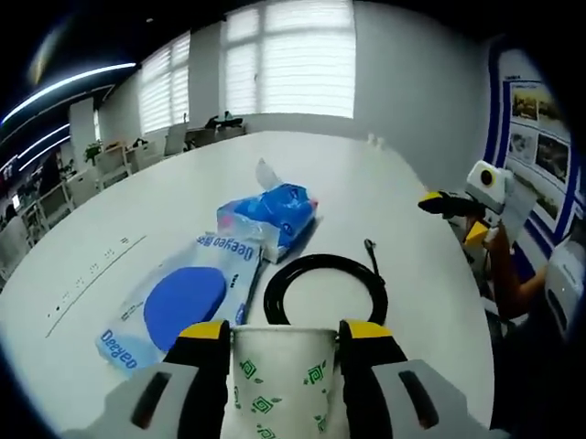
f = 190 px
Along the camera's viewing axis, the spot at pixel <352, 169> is 62 centimeters out.
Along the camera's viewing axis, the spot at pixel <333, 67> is 143 centimeters out.
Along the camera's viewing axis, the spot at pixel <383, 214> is 37 centimeters out.
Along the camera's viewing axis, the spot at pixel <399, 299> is 20 centimeters out.
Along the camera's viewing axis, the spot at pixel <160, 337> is 13 centimeters out.
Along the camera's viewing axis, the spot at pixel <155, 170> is 64 centimeters out.
